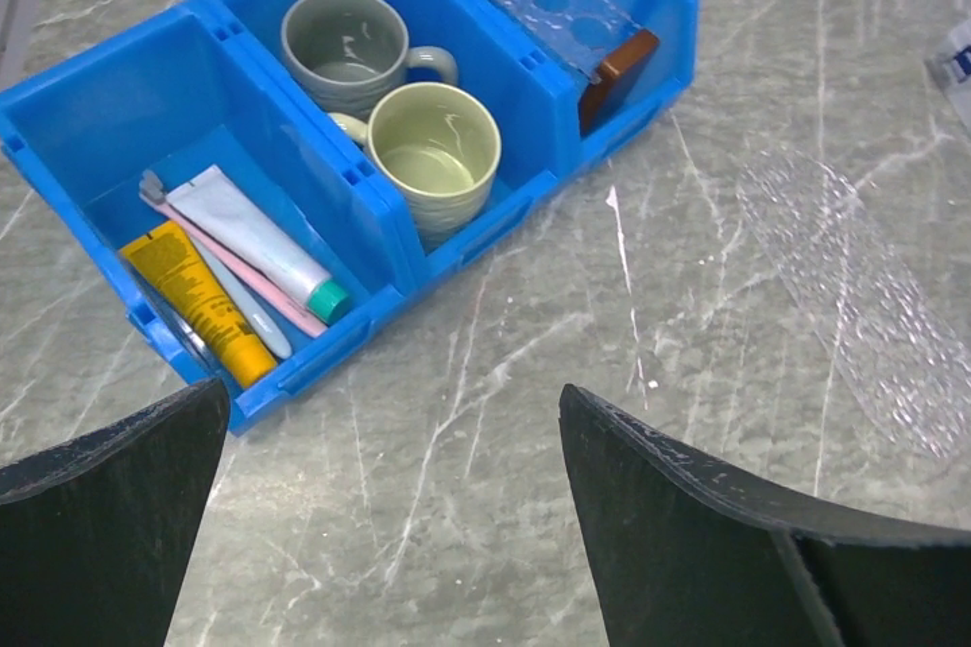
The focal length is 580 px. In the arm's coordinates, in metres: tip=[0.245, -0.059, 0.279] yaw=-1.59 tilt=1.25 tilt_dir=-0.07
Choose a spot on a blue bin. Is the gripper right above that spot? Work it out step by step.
Blue bin: at (175, 100)
Where the gripper would land: (355, 489)
Offset right in the picture ≈ -0.144 m
Offset up in the picture ≈ 0.265 m
Picture right, in the arm's axes = (cos(yaw), sin(yaw)) = (cos(-1.59), sin(-1.59)) = (-0.019, -1.000)
Picture up, in the arm's axes = (-sin(yaw), cos(yaw)) = (1.000, -0.019)
Move = offset right × picture right + offset up × picture up = -0.144 × (-0.019, -1.000) + 0.265 × (1.000, -0.019) = (0.268, 0.139) m
New position = tip + move = (0.245, -0.059) + (0.268, 0.139) = (0.513, 0.080) m
Length of the move = √(0.268² + 0.139²) = 0.302 m
Lined up (within 0.02 m)? 0.302 ≥ 0.02, so no
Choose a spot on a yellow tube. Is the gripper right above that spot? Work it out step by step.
Yellow tube: at (161, 252)
Where the gripper would land: (355, 489)
Offset right in the picture ≈ -0.149 m
Offset up in the picture ≈ 0.163 m
Picture right, in the arm's axes = (cos(yaw), sin(yaw)) = (cos(-1.59), sin(-1.59)) = (-0.019, -1.000)
Picture up, in the arm's axes = (-sin(yaw), cos(yaw)) = (1.000, -0.019)
Move = offset right × picture right + offset up × picture up = -0.149 × (-0.019, -1.000) + 0.163 × (1.000, -0.019) = (0.166, 0.146) m
New position = tip + move = (0.245, -0.059) + (0.166, 0.146) = (0.411, 0.087) m
Length of the move = √(0.166² + 0.146²) = 0.221 m
Lined up (within 0.02 m)? 0.221 ≥ 0.02, so no
